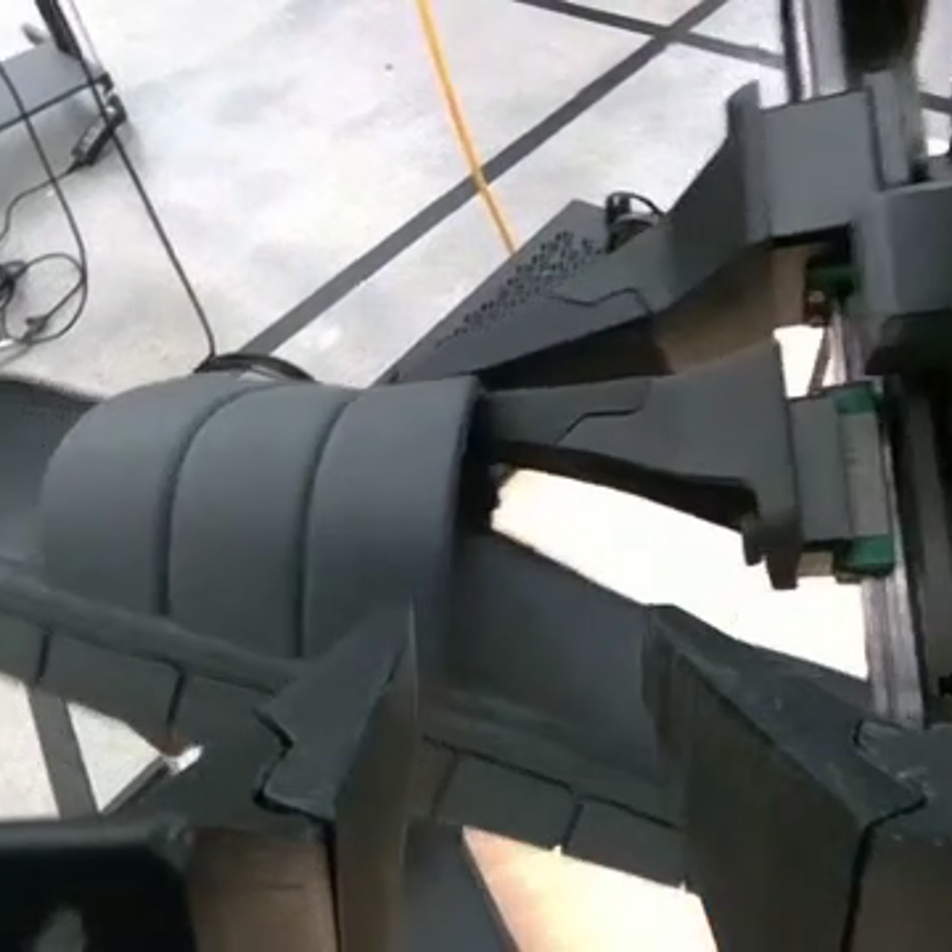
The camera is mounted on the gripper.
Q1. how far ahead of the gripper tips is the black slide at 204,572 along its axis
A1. 25mm

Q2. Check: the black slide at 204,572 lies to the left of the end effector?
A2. yes

